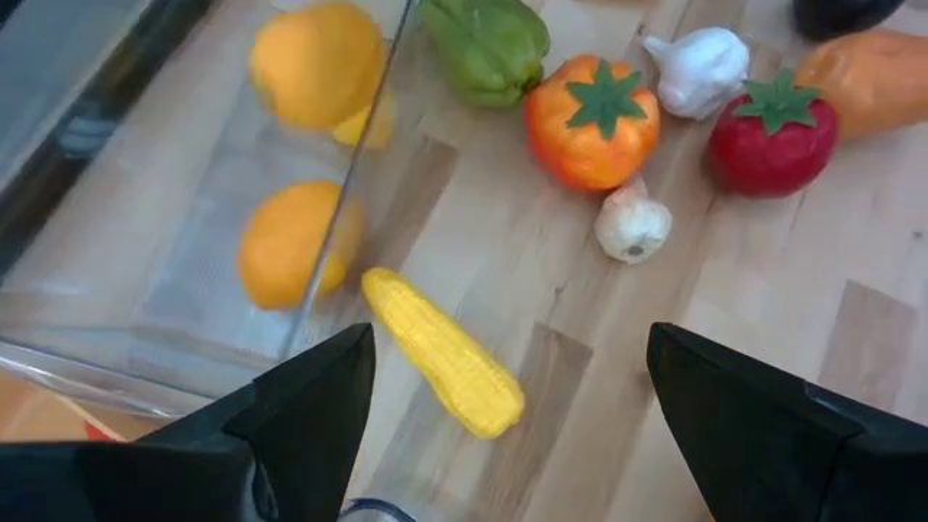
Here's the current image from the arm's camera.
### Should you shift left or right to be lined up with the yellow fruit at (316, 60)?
Should be left.

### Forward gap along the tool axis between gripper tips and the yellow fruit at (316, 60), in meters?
0.155 m ahead.

